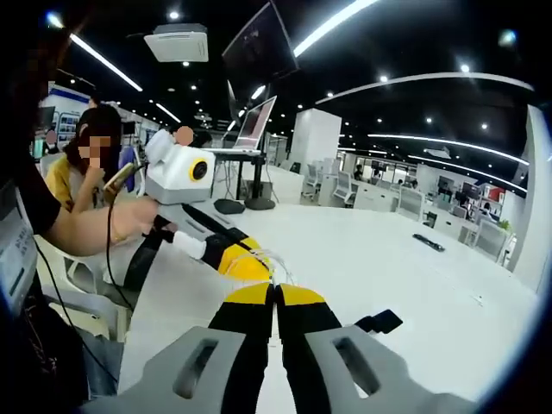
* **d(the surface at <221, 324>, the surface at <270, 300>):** 3.7 centimeters
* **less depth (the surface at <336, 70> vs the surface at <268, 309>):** the surface at <268, 309>
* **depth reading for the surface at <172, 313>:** 15.2 centimeters
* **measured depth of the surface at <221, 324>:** 6.4 centimeters
